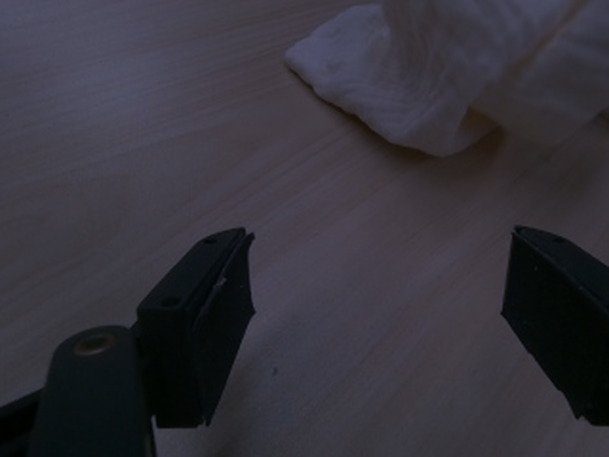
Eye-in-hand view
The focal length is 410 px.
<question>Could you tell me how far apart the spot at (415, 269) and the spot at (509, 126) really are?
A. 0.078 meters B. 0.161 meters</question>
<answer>A.</answer>
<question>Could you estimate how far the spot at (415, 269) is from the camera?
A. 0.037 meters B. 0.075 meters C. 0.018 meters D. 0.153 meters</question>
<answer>D.</answer>
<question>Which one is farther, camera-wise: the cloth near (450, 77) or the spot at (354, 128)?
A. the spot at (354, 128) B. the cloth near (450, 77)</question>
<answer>A.</answer>
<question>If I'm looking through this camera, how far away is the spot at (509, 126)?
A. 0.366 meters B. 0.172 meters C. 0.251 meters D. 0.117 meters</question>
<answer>B.</answer>
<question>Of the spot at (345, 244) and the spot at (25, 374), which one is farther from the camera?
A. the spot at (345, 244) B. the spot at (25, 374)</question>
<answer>A.</answer>
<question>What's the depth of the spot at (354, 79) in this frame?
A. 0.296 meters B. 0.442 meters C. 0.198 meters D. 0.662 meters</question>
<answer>C.</answer>
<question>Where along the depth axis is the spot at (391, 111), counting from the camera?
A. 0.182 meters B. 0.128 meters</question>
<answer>A.</answer>
